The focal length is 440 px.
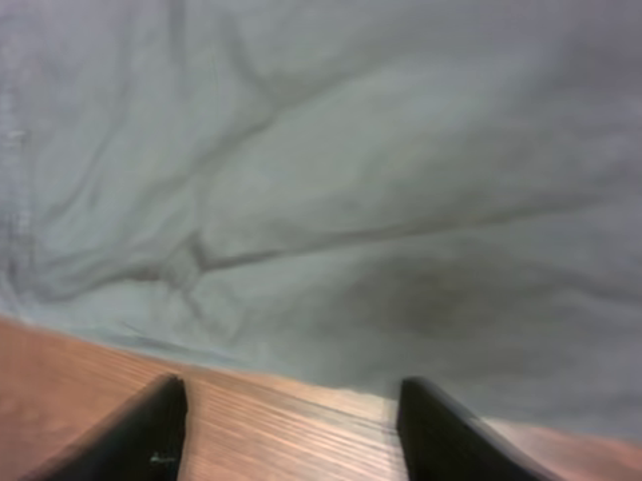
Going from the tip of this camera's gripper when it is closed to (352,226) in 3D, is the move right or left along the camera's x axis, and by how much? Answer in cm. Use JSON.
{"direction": "right", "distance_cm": 2.3}

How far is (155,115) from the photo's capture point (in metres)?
0.271

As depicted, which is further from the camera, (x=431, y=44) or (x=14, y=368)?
(x=14, y=368)

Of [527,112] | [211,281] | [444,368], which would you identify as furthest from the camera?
[211,281]

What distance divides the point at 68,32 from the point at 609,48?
12.83 inches

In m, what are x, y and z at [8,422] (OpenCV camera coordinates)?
(-0.284, 0.166, 0.373)

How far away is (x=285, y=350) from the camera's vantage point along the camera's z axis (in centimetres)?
25.2

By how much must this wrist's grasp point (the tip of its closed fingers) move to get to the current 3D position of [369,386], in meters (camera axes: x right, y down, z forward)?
(0.033, 0.046, 0.145)

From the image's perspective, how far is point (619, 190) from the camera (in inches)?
7.74

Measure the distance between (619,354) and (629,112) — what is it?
0.108 meters

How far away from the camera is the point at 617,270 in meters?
0.202

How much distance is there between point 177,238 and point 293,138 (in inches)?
3.82

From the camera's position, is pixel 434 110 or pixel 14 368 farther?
pixel 14 368

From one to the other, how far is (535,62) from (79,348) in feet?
1.138

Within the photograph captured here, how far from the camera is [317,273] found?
24.0 centimetres

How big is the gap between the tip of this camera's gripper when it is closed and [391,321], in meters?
0.145

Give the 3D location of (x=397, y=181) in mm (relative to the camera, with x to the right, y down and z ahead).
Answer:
(38, -30, 223)

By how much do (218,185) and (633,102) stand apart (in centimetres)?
20.3

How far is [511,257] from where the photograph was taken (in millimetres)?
213

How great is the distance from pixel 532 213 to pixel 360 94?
101 mm

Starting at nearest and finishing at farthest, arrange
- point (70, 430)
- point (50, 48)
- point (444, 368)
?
1. point (444, 368)
2. point (50, 48)
3. point (70, 430)

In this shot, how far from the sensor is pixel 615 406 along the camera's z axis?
209 millimetres

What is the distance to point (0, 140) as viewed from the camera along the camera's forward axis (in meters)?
0.332

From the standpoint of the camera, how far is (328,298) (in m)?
0.240

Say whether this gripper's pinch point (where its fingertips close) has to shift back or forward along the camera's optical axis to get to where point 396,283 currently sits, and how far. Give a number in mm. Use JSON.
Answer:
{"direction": "forward", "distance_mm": 135}

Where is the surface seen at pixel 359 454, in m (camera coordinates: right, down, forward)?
(0.021, 0.123, 0.250)

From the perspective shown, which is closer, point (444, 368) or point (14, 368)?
point (444, 368)
